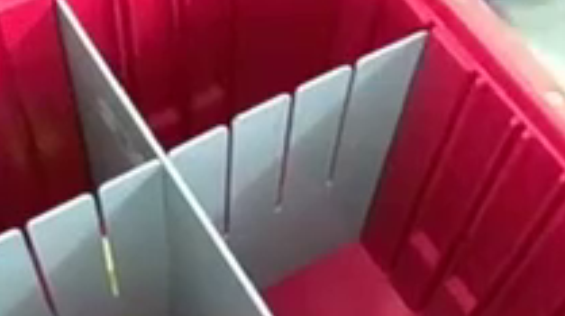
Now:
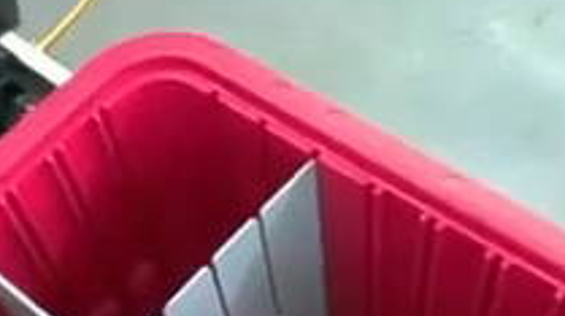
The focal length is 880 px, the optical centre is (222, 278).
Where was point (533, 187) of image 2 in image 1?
out of view
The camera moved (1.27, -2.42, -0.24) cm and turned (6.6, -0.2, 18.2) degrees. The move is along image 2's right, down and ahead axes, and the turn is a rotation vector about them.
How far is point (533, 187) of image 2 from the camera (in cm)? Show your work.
In image 1: out of view, so can't triangulate
Estimated depth ~ 157.8 cm
